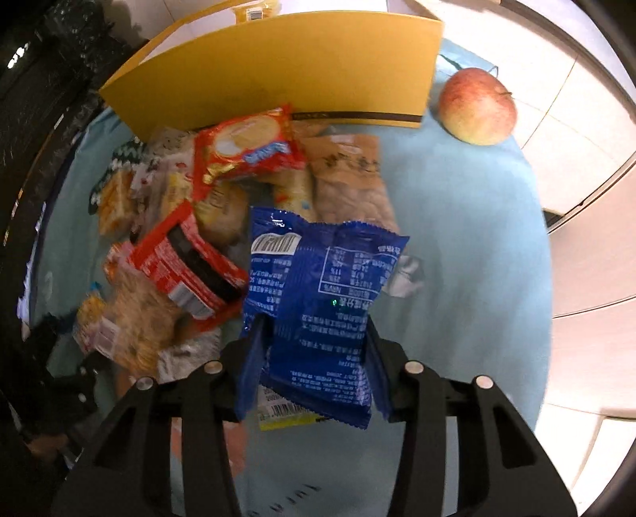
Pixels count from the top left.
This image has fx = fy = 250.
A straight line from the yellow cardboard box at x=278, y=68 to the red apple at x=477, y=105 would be 164 millimetres long.
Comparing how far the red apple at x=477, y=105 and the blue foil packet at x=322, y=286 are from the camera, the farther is the red apple.
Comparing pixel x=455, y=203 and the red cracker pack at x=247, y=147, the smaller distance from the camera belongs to the red cracker pack at x=247, y=147.
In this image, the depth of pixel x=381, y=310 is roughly 158 millimetres.
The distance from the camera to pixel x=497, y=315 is 142 millimetres.
